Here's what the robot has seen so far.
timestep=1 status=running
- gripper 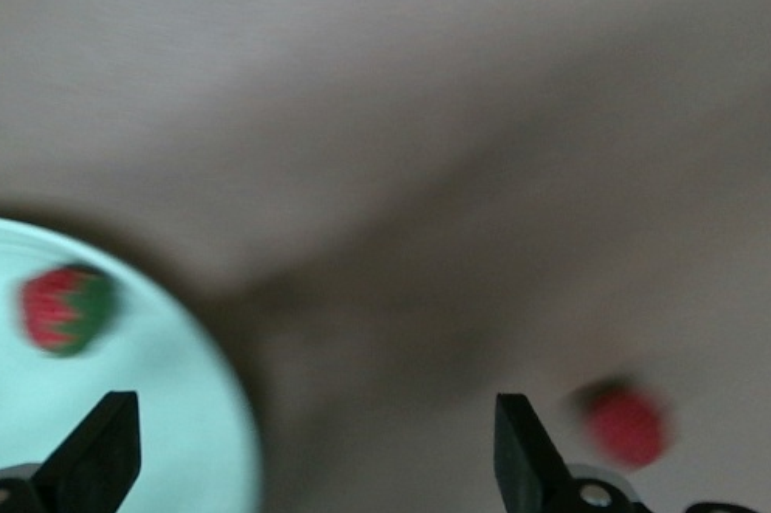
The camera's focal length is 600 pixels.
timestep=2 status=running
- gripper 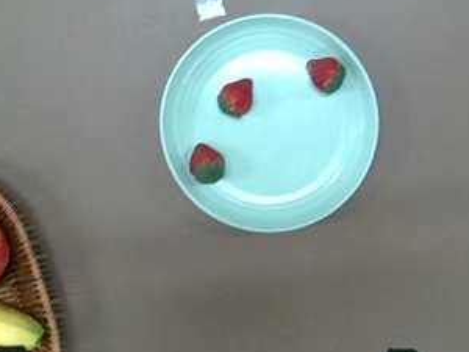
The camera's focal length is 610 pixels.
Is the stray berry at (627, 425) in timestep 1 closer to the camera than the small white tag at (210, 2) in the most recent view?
Yes.
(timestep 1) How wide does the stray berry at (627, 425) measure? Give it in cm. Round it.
3 cm.
